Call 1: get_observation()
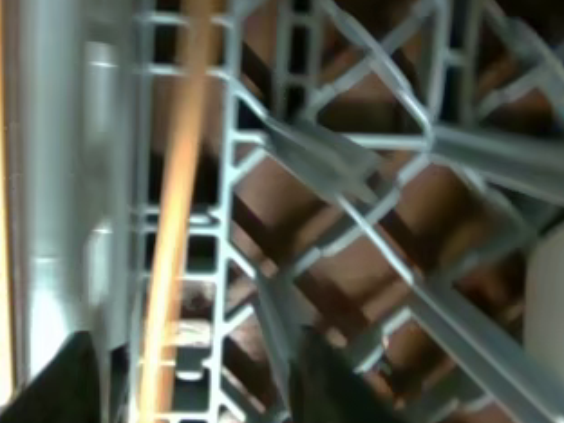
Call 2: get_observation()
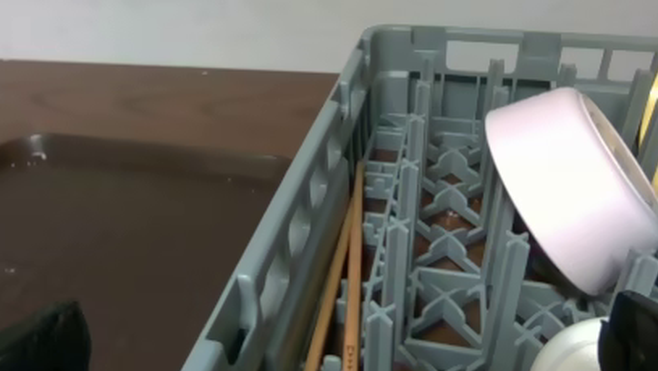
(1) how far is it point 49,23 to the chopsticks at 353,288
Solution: The straight-line distance between point 49,23 and the chopsticks at 353,288 is 553 mm.
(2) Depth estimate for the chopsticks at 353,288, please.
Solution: The range from the camera to the chopsticks at 353,288 is 309 mm.
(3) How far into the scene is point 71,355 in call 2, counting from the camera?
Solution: The z-distance from the camera to point 71,355 in call 2 is 93 mm.
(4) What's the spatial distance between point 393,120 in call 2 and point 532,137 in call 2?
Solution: The distance separating point 393,120 in call 2 and point 532,137 in call 2 is roughly 212 mm.
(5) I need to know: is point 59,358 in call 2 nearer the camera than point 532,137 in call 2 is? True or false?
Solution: true
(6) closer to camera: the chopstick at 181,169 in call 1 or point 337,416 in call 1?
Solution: Of the chopstick at 181,169 in call 1 and point 337,416 in call 1, the one in front from the camera's view is point 337,416 in call 1.
